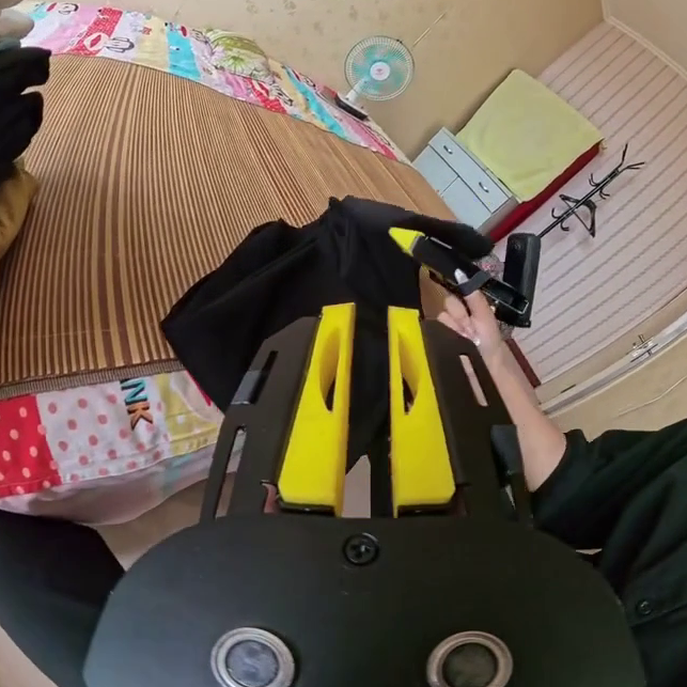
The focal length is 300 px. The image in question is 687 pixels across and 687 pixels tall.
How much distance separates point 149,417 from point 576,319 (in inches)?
141.19

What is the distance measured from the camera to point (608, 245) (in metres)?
2.178

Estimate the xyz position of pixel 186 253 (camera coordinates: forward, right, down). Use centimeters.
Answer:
(47.6, -27.8, -15.0)

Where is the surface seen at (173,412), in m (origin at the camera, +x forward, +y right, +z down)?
(0.373, -0.231, 0.097)

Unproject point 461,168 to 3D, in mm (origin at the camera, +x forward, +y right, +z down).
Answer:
(2576, 1173, -1776)

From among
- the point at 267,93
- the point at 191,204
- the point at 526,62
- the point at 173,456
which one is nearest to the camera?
the point at 173,456

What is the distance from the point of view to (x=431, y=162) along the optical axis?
2.756 m

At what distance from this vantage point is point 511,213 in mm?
2638

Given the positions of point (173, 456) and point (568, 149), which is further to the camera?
point (568, 149)

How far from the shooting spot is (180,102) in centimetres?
69.0

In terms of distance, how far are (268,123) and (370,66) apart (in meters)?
1.319

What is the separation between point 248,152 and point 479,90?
305.4 centimetres

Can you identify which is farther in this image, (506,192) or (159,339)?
(506,192)

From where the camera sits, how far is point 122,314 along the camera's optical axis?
1.201 ft

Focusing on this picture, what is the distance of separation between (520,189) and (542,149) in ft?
1.592

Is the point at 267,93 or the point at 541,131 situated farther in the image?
the point at 541,131

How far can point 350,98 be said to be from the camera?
1.785m

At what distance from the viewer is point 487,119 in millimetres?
2370

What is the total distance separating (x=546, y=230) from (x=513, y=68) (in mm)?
1861

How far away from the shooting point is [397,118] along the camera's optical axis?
2341mm

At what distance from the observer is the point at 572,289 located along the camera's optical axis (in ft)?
8.458

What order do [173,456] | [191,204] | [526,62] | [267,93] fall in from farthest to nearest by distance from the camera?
1. [526,62]
2. [267,93]
3. [191,204]
4. [173,456]

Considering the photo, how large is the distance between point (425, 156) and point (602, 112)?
2.076 metres
